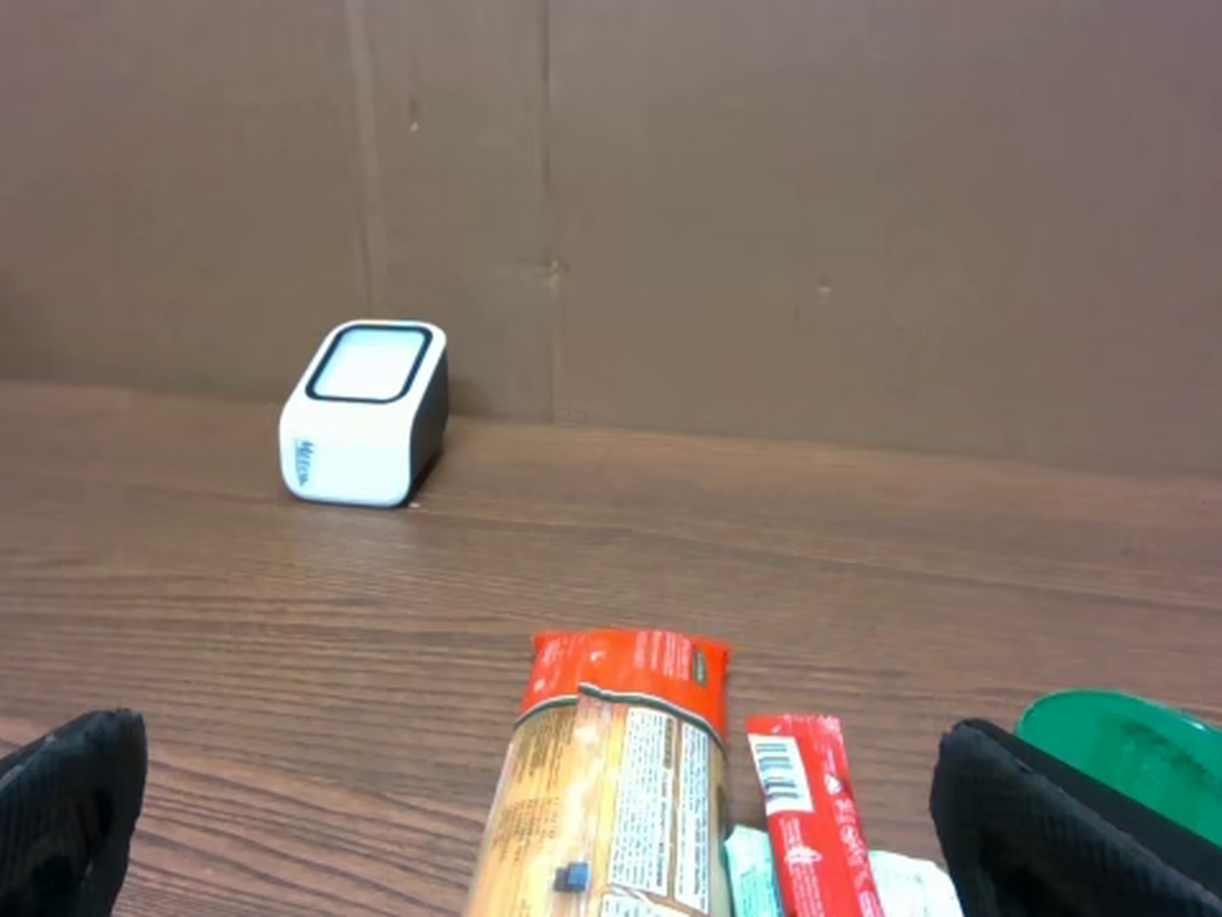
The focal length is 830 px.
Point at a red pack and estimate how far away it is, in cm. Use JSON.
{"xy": [823, 869], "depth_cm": 24.2}
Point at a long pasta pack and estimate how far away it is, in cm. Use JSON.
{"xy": [604, 839], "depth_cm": 25.8}
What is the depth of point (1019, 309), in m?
0.54
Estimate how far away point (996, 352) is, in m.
0.55
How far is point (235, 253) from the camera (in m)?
0.68
